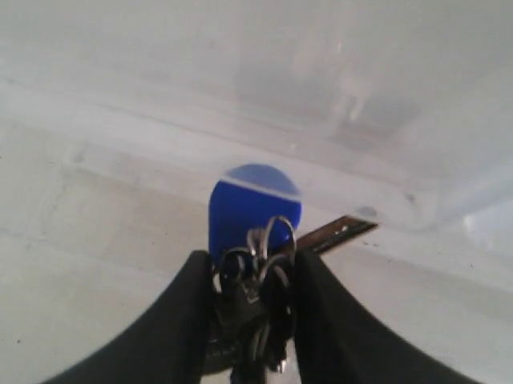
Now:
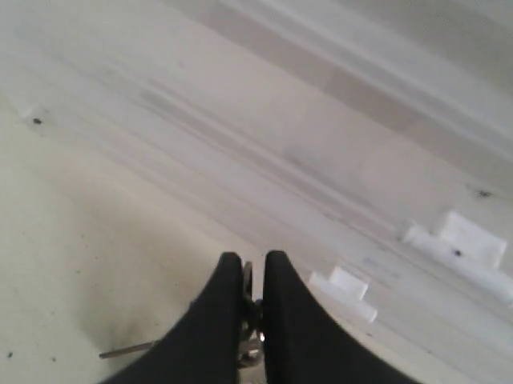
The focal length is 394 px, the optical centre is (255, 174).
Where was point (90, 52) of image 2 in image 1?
[68, 92]
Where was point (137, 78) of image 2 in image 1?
[116, 104]
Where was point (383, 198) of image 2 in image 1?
[373, 151]
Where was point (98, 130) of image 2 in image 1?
[97, 164]
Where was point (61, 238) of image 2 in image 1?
[96, 269]
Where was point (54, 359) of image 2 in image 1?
hidden
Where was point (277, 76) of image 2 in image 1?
[244, 59]
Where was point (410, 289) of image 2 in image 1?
[415, 229]
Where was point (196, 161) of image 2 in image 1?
[191, 167]
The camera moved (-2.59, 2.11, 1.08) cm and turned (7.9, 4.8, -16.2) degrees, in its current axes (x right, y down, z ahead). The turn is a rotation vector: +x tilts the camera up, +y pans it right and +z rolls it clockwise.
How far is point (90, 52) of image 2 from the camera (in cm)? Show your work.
Match in image 1: (68, 92)
Lens distortion: small
Without the rotation = (68, 92) rotated by (-7.9, -4.8, 16.2) degrees = (56, 91)
Disparity in y = 91 - 52 = 39 px
Pixels from centre = 91 - 174 = -83 px
Depth = (focal length * move down - pixels from centre * move ahead) / disparity = (394 * 2.11 - (-83) * 1.08) / 39 = (831.34 - (-89.64)) / 39 = 920.98 / 39 = 23.6 cm
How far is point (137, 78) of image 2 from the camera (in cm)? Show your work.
Match in image 1: (116, 104)
Lens distortion: small
Without the rotation = (116, 104) rotated by (-7.9, -4.8, 16.2) degrees = (100, 116)
Disparity in y = 116 - 78 = 38 px
Pixels from centre = 116 - 174 = -58 px
Depth = (focal length * move down - pixels from centre * move ahead) / disparity = (394 * 2.11 - (-58) * 1.08) / 38 = (831.34 - (-62.64)) / 38 = 893.98 / 38 = 23.5 cm
